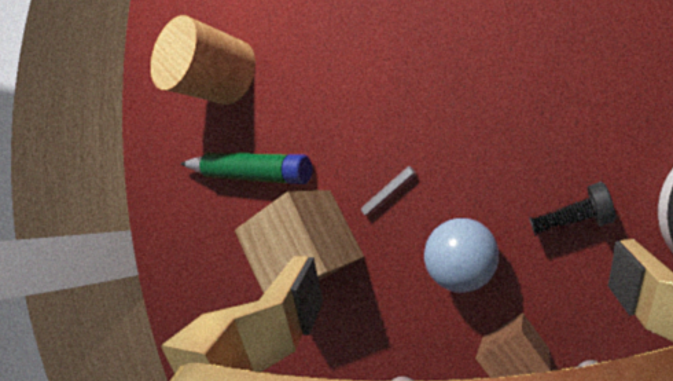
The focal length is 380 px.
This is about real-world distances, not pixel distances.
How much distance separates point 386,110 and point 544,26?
10.9cm

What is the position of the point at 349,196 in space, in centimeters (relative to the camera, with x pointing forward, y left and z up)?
(24.5, -0.8, -0.3)

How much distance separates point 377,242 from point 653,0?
229 millimetres

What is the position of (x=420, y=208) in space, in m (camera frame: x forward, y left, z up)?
(0.223, -0.050, -0.011)

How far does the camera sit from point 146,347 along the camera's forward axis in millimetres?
1785

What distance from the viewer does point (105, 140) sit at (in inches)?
75.15

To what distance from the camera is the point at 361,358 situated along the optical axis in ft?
0.806

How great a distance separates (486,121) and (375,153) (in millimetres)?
71

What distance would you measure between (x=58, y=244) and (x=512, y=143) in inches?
58.62

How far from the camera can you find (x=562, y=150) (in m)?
0.182

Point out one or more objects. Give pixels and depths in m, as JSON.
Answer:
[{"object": "block", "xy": [514, 350], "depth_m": 0.171}, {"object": "cube", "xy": [298, 235], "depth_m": 0.207}, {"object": "bolt", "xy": [578, 211], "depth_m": 0.166}, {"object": "marker", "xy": [253, 167], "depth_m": 0.259}, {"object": "ball", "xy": [462, 255], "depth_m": 0.174}]

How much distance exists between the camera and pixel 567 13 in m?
0.176

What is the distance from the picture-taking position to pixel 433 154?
218 mm

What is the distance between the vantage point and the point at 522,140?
19.3 cm

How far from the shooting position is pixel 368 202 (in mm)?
234
